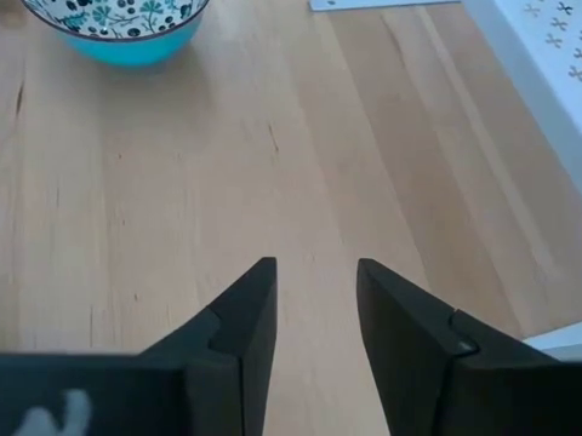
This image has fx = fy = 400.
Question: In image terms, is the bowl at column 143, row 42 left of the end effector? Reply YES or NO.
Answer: YES.

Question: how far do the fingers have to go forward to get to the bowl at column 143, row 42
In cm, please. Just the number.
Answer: 16.8

